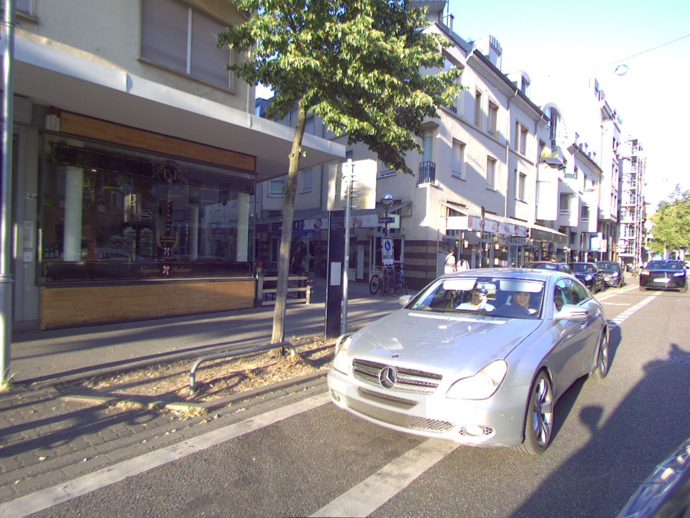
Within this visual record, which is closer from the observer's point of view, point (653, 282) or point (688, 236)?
point (653, 282)

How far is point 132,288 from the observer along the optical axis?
321 inches

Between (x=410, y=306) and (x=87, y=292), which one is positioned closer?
(x=410, y=306)

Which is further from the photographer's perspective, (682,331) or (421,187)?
(421,187)

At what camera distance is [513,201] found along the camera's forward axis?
24848mm

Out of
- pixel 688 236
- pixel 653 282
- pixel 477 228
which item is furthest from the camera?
pixel 688 236

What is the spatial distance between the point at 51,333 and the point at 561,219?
3421 cm

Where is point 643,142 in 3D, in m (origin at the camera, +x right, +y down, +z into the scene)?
(38.98, -14.70, 57.60)

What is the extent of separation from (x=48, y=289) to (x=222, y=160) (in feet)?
14.3

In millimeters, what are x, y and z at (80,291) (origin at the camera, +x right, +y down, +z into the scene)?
(-4696, 555, 7413)

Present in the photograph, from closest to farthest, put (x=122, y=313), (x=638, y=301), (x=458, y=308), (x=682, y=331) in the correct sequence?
(x=458, y=308), (x=122, y=313), (x=682, y=331), (x=638, y=301)

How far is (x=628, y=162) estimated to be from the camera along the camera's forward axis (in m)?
55.9

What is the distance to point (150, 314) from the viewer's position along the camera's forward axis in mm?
8396

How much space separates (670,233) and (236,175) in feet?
171

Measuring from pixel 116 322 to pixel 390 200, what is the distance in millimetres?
10269

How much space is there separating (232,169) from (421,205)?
9585mm

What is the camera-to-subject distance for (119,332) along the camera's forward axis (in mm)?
7116

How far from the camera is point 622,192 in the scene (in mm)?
56279

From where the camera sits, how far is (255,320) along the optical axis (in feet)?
29.2

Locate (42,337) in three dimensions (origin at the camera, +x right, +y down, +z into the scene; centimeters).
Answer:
(-471, 117, 646)

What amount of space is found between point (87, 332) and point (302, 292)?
5996 mm

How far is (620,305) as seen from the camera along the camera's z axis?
14296 mm

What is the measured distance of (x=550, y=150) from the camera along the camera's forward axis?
93.9 feet
